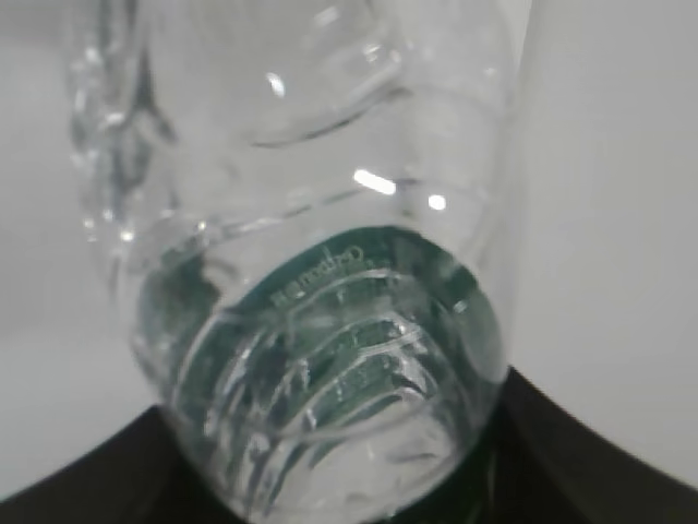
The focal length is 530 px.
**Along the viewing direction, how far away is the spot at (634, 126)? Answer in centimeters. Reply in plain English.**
The spot at (634, 126) sits 29.8cm from the camera.

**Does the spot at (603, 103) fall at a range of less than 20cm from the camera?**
Nope

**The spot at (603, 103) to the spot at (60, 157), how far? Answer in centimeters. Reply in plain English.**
The distance of the spot at (603, 103) from the spot at (60, 157) is about 27.8cm.

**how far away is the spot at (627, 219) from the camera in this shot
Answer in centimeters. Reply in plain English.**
Along the camera's viewing axis, the spot at (627, 219) is 30.9cm out.

